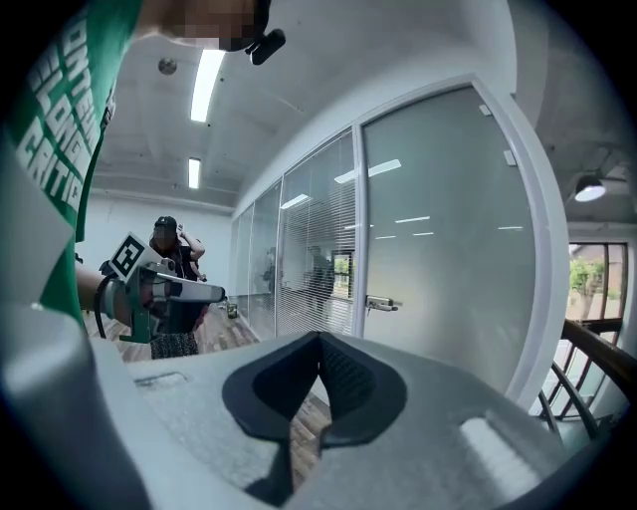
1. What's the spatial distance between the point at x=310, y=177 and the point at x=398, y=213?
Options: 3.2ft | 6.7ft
3.2ft
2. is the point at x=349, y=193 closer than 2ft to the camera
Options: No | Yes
No
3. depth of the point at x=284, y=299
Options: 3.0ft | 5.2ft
5.2ft
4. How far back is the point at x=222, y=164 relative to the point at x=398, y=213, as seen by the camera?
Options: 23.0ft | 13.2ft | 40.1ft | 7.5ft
7.5ft
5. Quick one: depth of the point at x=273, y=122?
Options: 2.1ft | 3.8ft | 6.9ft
6.9ft
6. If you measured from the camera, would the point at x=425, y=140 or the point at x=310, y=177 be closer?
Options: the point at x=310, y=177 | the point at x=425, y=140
the point at x=425, y=140
